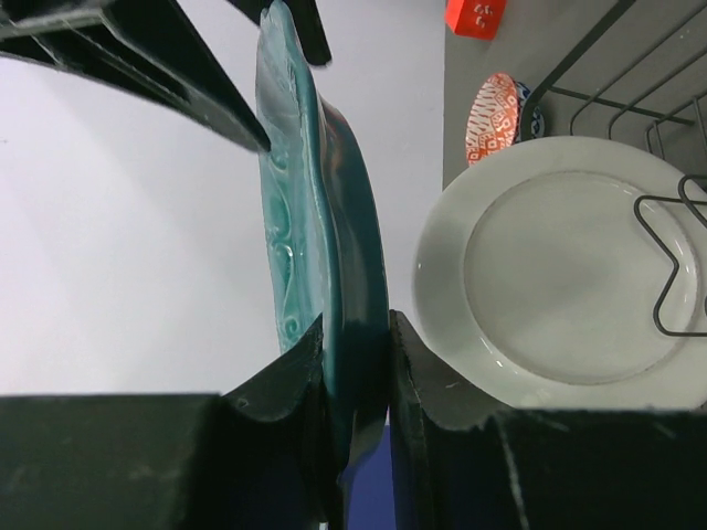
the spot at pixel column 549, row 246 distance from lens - 27.1 cm
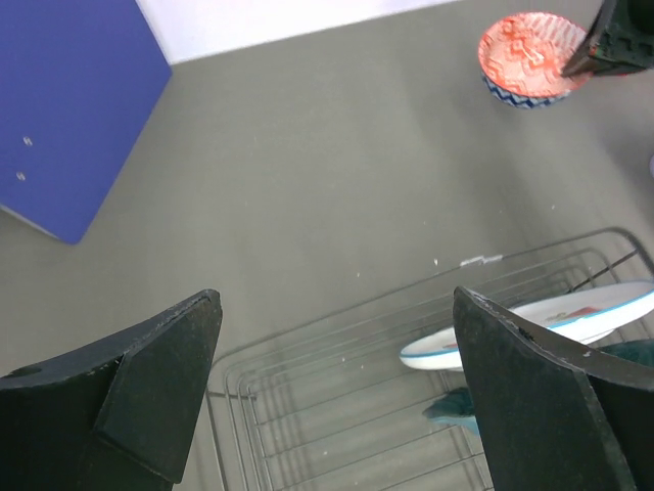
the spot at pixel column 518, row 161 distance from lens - 51.8 cm
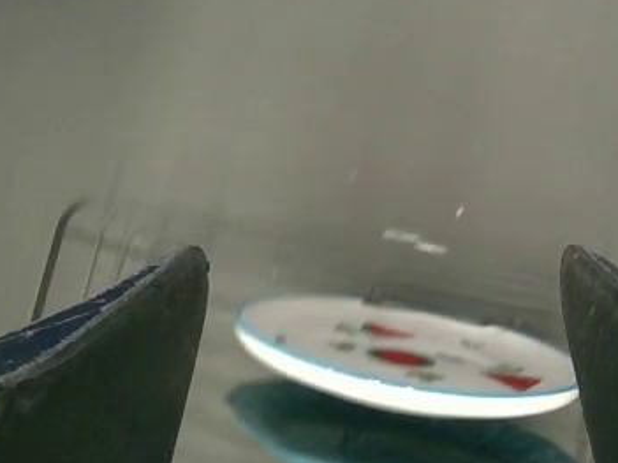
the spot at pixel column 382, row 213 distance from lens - 54.3 cm
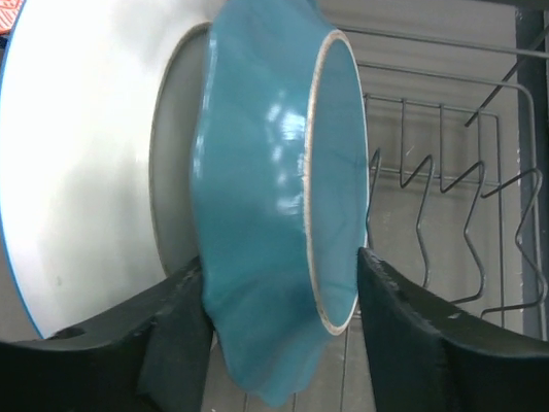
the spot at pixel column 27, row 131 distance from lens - 10.9 cm
